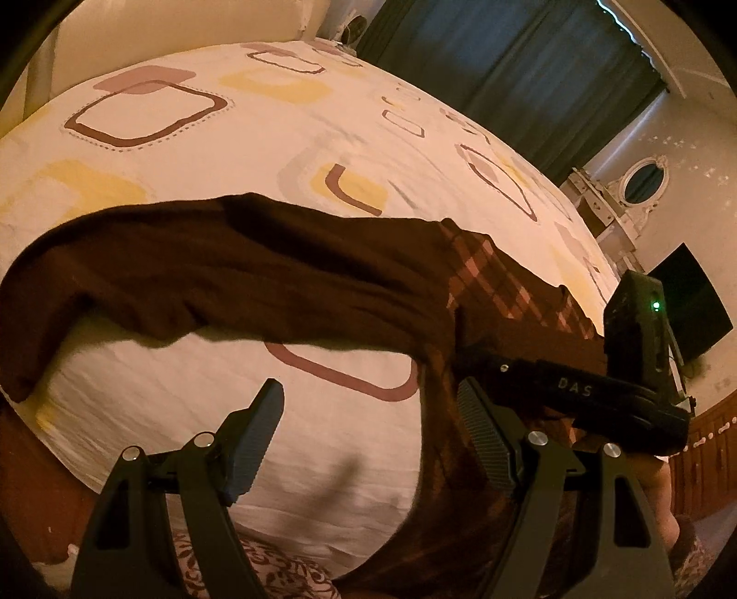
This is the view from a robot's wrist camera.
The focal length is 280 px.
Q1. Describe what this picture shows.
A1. A dark brown garment with a checked diamond pattern is spread on a bed with a patterned sheet, with black gripper jaws in the foreground and a dark curtain and an oval mirror in the background.

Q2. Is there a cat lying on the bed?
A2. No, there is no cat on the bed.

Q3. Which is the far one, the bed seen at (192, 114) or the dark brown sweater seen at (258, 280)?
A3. The bed.

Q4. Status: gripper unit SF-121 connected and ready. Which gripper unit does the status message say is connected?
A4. Unit SF-121

